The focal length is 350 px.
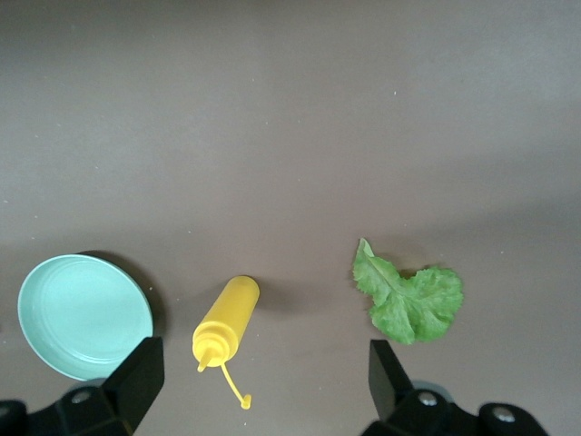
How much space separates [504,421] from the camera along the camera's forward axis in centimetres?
9.2

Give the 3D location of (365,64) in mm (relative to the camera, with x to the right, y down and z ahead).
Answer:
(86, -185, 415)

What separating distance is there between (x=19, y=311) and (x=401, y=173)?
1.871 ft

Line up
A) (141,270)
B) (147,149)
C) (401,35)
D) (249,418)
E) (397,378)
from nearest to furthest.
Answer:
(397,378), (401,35), (147,149), (141,270), (249,418)

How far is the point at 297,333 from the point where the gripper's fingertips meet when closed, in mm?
355

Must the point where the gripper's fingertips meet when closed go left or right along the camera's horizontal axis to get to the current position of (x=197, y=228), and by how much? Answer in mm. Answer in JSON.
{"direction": "left", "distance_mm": 119}

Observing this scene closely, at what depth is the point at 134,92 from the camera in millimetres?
444

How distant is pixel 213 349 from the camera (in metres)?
0.348

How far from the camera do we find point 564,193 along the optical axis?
43.0 cm

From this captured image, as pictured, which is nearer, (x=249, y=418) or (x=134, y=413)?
(x=134, y=413)

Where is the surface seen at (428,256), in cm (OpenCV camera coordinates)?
(18.0, 4.8, 46.2)

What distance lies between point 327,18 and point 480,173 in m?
0.263

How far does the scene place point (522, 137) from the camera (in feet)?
1.376

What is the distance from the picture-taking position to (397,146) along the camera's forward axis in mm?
434

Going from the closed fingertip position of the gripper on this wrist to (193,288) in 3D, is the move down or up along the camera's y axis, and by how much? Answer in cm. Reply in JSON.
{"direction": "down", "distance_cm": 3.8}

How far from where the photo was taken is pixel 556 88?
40.5cm

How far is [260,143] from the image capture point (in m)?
0.446

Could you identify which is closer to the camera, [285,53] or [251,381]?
[285,53]

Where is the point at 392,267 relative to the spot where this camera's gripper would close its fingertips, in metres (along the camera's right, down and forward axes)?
(0.137, 0.000, 0.279)

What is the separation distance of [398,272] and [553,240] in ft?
0.645

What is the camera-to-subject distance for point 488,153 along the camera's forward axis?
0.427 m

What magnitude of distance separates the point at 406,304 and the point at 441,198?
149 mm

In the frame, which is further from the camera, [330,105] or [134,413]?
[330,105]

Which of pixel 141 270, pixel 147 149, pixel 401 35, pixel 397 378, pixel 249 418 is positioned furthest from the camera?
pixel 249 418

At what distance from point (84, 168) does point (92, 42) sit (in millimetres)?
160

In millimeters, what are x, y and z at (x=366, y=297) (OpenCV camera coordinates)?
(101, 107, 483)

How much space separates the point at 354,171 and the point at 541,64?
0.796ft
